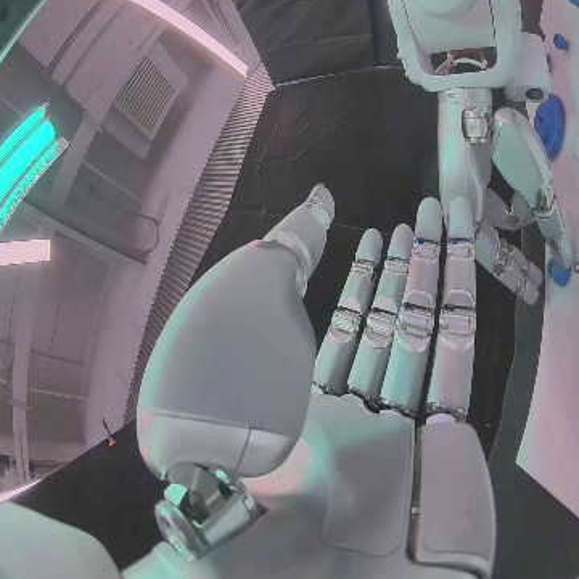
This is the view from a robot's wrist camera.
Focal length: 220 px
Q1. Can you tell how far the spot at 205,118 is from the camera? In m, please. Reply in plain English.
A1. Looks like 1.65 meters.

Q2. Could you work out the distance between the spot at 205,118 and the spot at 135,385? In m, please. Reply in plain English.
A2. Approximately 1.86 meters.

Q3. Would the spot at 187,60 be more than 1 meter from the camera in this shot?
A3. Yes

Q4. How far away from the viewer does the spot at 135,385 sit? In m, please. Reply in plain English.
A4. I'd estimate 1.33 meters.

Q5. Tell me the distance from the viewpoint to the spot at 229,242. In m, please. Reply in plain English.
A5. I'd estimate 1.11 meters.

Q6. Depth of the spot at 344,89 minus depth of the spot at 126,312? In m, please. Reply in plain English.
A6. -0.56 meters.

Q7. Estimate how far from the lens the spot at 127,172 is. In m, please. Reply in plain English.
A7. 1.54 meters from the camera.

